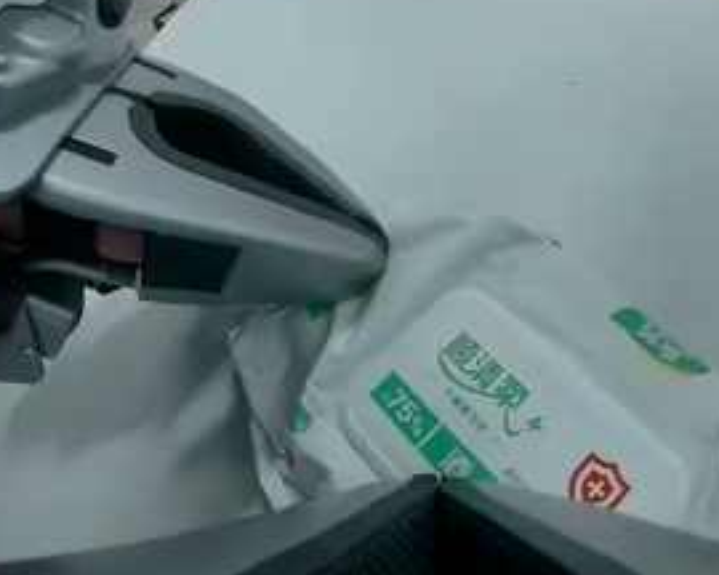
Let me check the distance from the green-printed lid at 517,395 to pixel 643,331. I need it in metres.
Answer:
0.050 metres
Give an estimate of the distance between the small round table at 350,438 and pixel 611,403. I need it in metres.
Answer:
Not found
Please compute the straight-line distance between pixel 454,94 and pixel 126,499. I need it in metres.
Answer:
0.291 metres
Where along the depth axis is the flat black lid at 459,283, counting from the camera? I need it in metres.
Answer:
Flat black lid not found
